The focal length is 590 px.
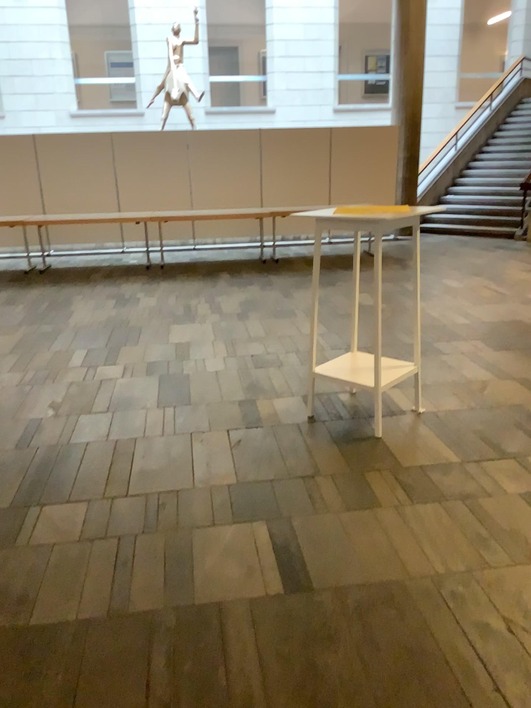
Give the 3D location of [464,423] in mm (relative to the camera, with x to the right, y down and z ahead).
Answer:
(1134, 408, 3361)

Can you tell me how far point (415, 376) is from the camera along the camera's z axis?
401cm

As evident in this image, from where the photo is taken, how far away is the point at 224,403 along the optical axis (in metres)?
3.70

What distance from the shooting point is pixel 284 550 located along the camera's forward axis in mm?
2309

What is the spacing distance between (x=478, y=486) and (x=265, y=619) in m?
1.27

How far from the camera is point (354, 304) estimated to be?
373cm

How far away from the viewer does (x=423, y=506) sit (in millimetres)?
2572

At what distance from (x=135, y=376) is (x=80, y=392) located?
425 millimetres

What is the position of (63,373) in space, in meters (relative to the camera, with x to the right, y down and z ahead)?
(-1.49, 0.16, 4.32)

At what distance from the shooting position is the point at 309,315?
3344 millimetres

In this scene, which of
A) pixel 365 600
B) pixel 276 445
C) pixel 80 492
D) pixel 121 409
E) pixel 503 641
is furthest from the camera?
pixel 121 409

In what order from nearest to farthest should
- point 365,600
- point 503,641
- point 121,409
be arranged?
point 503,641, point 365,600, point 121,409

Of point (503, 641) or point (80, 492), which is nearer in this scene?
point (503, 641)

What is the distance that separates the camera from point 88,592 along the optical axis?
211 cm

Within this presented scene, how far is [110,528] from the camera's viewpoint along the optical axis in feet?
8.11

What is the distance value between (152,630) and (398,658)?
31.1 inches

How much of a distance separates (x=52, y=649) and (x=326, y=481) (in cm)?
138

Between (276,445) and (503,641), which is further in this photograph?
(276,445)

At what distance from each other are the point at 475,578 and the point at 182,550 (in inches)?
43.6

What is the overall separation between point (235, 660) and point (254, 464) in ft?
4.00

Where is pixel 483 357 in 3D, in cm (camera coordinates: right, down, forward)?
(162, 4, 438)

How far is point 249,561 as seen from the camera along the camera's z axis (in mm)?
2248
